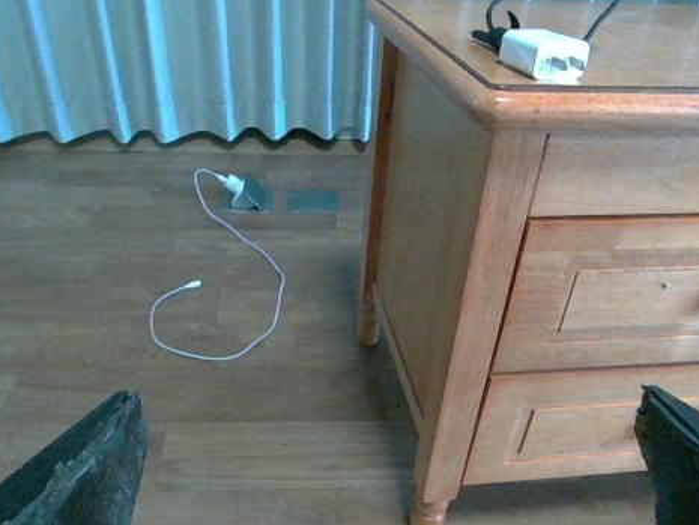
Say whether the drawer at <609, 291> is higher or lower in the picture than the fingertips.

Higher.

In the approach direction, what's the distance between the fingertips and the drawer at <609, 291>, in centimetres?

~34 centimetres.

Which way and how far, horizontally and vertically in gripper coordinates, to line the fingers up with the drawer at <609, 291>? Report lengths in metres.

Right 0.22 metres / down 0.17 metres.

